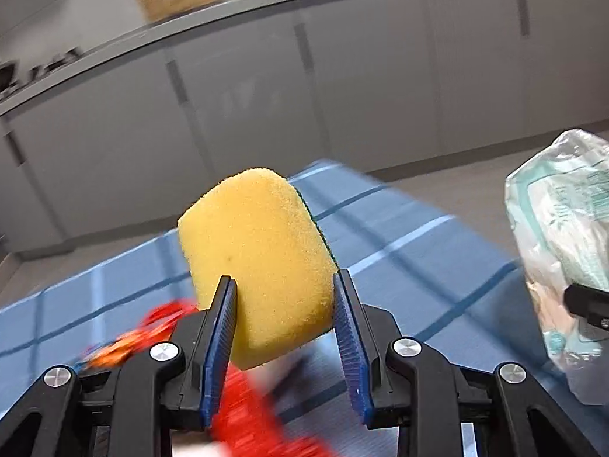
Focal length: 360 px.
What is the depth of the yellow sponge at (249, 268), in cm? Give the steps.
True size ≈ 5.1 cm
Endpoints: (196, 296), (319, 233)
Size in the image = √((319 − 196)² + (296 − 233)²) = 138 px
Depth = focal length × true size / size in the image = 360 × 5.1 / 138 = 13.3 cm
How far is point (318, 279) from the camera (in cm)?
11.4
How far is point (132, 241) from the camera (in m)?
1.436
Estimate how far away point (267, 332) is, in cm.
11.1
